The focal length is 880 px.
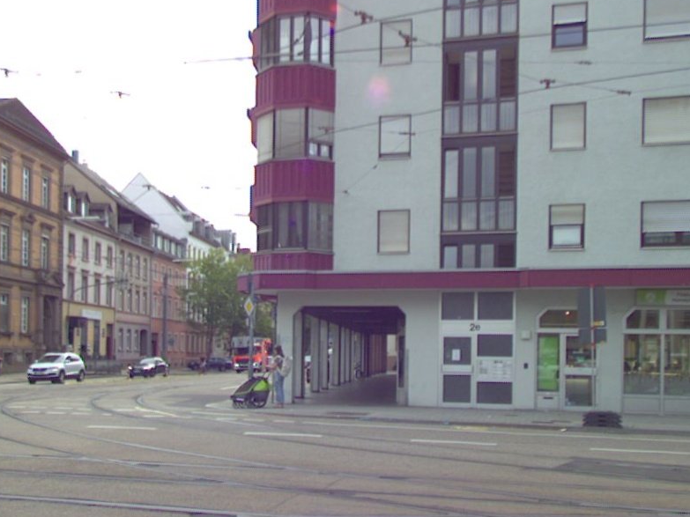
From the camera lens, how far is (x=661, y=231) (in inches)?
987

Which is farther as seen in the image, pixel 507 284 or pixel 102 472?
pixel 507 284

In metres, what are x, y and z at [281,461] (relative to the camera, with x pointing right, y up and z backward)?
(-0.86, -2.66, -11.62)

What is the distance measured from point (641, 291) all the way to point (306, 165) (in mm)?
10015

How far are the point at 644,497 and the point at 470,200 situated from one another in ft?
56.6

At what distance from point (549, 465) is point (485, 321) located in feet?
44.5

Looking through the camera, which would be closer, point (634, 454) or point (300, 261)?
point (634, 454)

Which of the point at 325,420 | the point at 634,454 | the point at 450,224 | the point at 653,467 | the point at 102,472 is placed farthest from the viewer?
the point at 450,224

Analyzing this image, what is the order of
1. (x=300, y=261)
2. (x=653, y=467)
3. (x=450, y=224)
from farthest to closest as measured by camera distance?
(x=450, y=224) > (x=300, y=261) > (x=653, y=467)

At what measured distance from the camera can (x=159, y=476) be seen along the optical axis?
9.82m

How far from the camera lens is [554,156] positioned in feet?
84.6

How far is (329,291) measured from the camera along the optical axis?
87.8 ft

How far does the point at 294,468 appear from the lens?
10921 millimetres

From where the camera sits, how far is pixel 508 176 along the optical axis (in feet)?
93.8

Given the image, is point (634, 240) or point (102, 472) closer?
point (102, 472)

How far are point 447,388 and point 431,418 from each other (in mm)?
4868

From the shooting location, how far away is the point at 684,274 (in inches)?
929

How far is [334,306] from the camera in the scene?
88.5 feet

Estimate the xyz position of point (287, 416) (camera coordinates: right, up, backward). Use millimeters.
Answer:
(-1412, -3762, -21300)

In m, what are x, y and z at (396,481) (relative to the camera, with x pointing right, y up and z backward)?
(0.58, -2.49, -10.01)

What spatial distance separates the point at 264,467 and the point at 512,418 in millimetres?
12079

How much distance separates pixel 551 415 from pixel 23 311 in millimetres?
42177

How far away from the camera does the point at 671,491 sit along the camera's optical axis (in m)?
9.86
